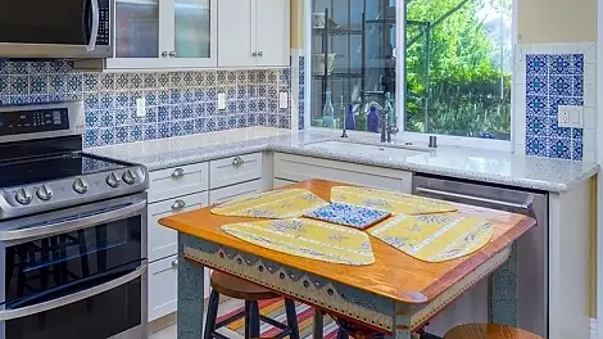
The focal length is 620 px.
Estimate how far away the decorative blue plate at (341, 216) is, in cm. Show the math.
Endpoints: (303, 215), (390, 214)
Actual span ≈ 30.8 cm
Span in the image = √((390 - 303)² + (215 - 214)²) = 87 px
Depth = focal length · actual span / span in the image = 620 · 30.8 / 87 = 219.5 cm
